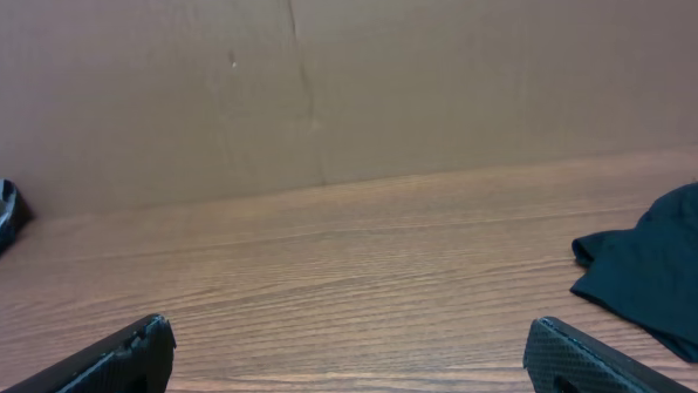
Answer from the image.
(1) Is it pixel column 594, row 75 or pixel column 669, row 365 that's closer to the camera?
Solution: Pixel column 669, row 365.
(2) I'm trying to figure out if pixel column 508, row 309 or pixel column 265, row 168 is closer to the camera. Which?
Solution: Pixel column 508, row 309.
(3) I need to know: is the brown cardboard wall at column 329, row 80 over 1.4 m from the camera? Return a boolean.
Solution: False
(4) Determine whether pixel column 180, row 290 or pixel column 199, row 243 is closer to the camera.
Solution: Pixel column 180, row 290.
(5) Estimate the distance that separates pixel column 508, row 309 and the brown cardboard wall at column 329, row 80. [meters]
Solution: 0.396 m.
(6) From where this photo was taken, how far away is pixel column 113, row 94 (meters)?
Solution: 0.595 m.
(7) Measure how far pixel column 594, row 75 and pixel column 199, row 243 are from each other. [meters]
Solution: 0.613 m.
